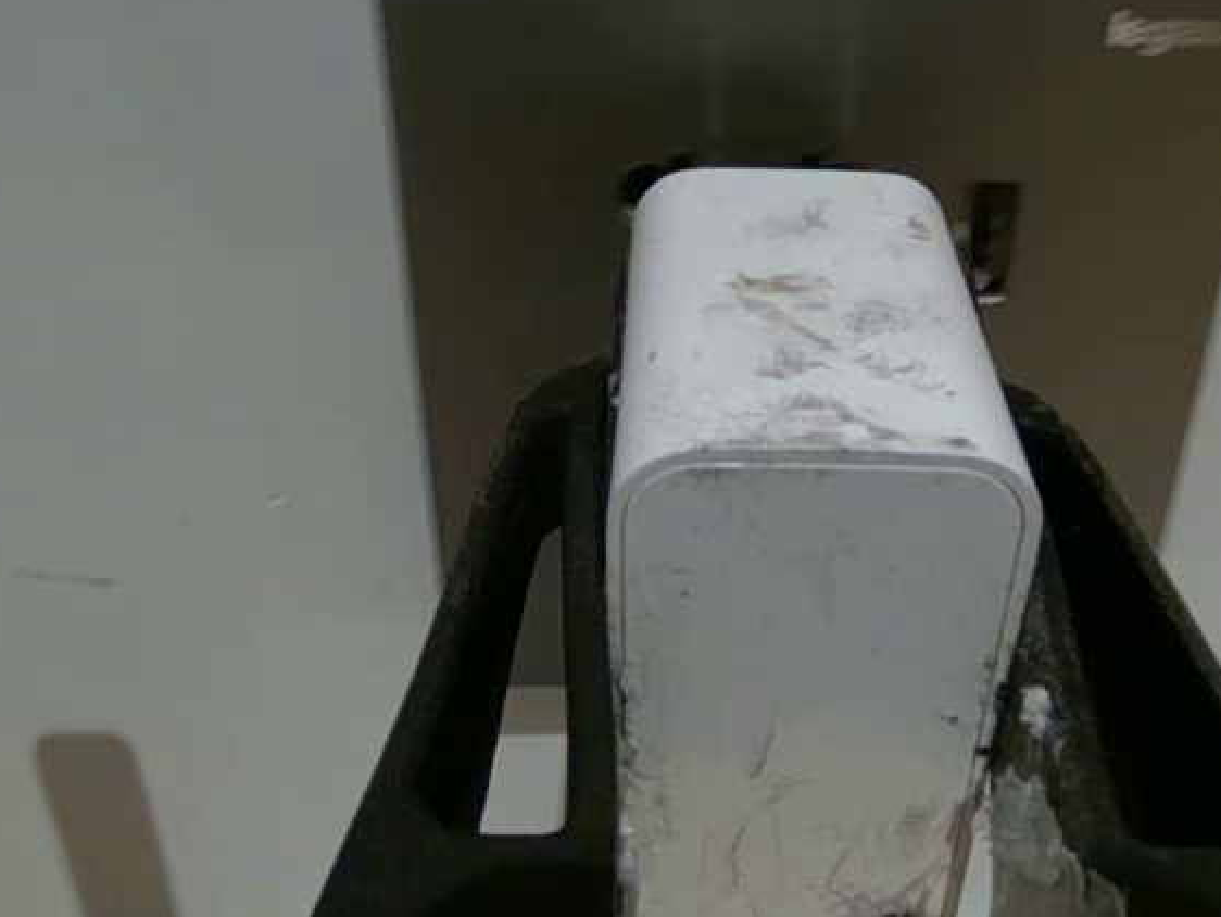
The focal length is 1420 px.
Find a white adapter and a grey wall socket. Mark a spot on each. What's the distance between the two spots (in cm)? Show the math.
White adapter: at (813, 587), depth: about 10.1 cm
Grey wall socket: at (574, 109), depth: about 13.3 cm
Gap in the image plane: about 4.7 cm
Depth gap = 13.3 - 10.1 = 3.2 cm
Straight-line distance = sqrt(gap in the image plane^2 + depth gap^2) = sqrt(4.7^2 + 3.2^2) = 5.7 cm
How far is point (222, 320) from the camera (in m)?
0.157
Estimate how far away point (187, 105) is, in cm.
14.4
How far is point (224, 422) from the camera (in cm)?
16.4
